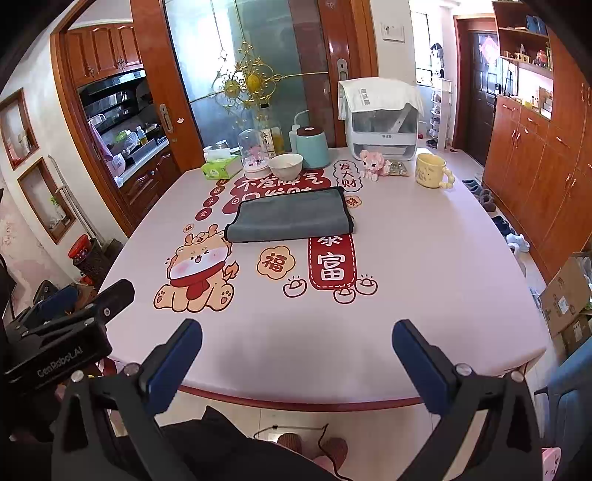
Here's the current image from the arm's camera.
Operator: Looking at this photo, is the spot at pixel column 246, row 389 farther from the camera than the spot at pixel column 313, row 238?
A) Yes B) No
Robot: B
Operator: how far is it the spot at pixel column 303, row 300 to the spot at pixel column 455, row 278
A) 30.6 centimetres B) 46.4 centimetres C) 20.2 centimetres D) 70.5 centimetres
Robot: A
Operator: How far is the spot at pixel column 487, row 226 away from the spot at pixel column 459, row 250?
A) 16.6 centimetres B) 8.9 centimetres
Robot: A
